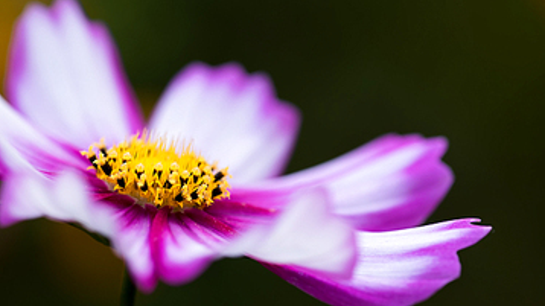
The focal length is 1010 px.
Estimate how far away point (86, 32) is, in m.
0.148
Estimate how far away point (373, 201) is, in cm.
12.7
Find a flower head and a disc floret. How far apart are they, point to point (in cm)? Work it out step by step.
Flower head: pixel (180, 165), depth ≈ 12.5 cm
Disc floret: pixel (159, 172), depth ≈ 12.2 cm
Gap in the image plane ≈ 0.3 cm
Depth gap = 12.5 − 12.2 = 0.3 cm
Straight-line distance = √(gap in the image plane² + depth gap²) = √(0.3² + 0.3²) = 0.4 cm
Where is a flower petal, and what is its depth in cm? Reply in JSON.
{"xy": [393, 267], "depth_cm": 10.3}
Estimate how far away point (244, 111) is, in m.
0.151
